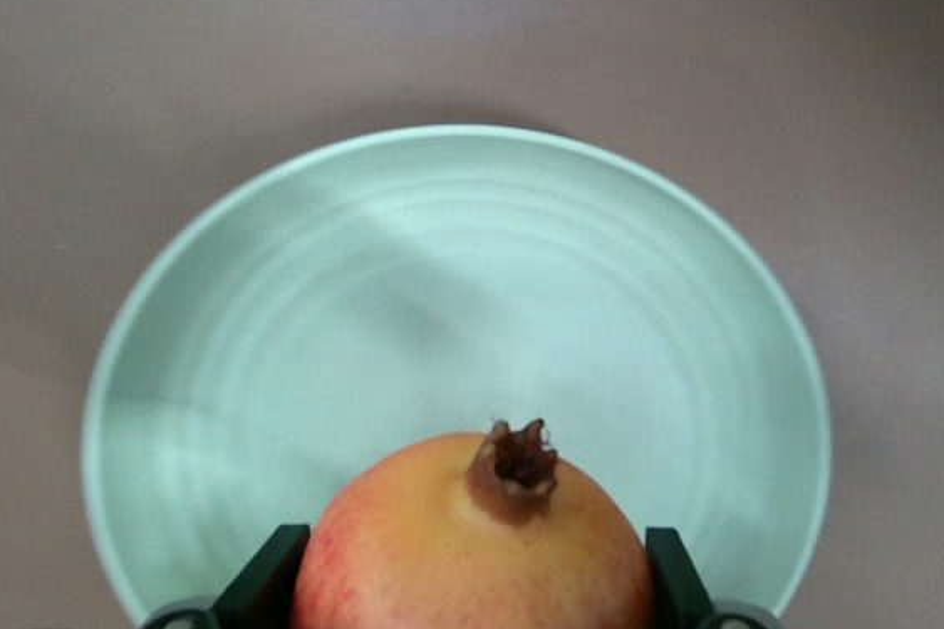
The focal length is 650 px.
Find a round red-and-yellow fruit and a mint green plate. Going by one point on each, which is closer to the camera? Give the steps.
Round red-and-yellow fruit: pixel (470, 596), depth ~ 10.8 cm
Mint green plate: pixel (453, 292), depth ~ 20.5 cm
Compare the depths: 10.8 < 20.5
Closer: round red-and-yellow fruit
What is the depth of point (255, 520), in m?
0.22
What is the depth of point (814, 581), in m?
0.25
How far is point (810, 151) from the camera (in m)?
0.20
